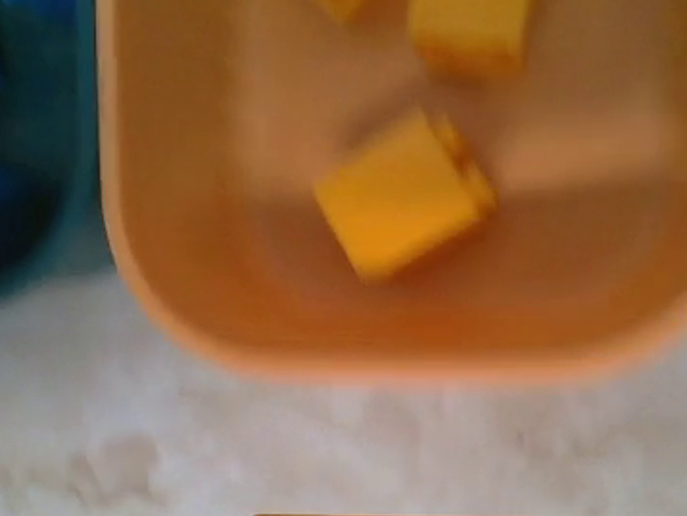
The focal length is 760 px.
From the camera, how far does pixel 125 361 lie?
278mm

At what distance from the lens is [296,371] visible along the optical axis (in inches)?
7.36

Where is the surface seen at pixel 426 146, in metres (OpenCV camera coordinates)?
(0.023, -0.031, 0.211)

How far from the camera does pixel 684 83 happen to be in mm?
221

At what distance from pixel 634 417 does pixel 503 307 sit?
52 mm

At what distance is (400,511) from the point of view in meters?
0.244

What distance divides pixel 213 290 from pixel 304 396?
0.195 feet

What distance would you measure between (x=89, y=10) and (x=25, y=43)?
3.90 inches

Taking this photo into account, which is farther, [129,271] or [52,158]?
[52,158]

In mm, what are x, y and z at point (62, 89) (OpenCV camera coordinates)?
(-104, -62, 287)

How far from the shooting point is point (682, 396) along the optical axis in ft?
0.724

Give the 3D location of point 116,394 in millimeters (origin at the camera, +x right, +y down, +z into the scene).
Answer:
(-84, 51, 278)

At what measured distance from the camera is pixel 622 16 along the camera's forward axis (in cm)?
22.8

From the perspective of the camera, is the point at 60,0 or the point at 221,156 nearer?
the point at 221,156

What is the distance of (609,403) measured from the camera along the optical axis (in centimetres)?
22.7

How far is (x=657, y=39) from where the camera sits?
22.5cm

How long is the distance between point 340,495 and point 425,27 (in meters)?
0.151

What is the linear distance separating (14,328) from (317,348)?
15.7cm

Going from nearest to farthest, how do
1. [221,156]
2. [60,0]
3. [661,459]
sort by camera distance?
[661,459]
[221,156]
[60,0]

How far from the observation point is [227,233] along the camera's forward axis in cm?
24.1

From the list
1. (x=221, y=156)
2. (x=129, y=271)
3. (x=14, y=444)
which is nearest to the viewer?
(x=129, y=271)

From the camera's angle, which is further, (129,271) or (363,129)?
(363,129)

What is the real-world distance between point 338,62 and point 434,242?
76mm
